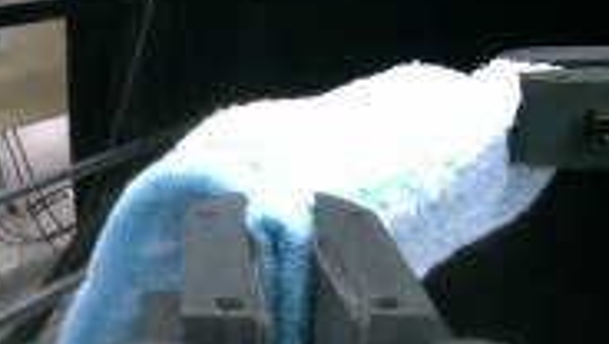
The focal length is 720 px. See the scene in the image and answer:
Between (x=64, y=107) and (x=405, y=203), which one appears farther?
(x=64, y=107)

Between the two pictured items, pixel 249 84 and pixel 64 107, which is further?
pixel 64 107

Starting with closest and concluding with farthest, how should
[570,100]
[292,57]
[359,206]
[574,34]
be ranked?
[359,206] < [570,100] < [574,34] < [292,57]

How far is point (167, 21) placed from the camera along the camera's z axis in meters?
1.372

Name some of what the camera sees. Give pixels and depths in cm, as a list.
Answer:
- towel (326, 167): 11.8 cm

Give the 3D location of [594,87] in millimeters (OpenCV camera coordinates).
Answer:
(67, -19, 181)

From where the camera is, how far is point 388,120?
0.138m

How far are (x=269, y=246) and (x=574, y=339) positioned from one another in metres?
1.215

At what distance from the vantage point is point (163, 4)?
4.421 ft

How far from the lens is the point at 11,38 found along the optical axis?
1.502 metres

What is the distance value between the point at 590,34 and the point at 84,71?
2.906 feet

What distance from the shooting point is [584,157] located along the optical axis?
0.187m

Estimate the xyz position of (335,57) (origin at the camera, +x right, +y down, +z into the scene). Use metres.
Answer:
(0.051, -0.205, 1.336)

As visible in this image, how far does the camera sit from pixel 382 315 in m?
0.076

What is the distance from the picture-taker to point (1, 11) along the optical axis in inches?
43.03

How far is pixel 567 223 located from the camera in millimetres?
1154

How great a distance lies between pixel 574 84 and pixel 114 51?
4.290 ft

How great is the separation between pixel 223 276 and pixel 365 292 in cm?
1.6
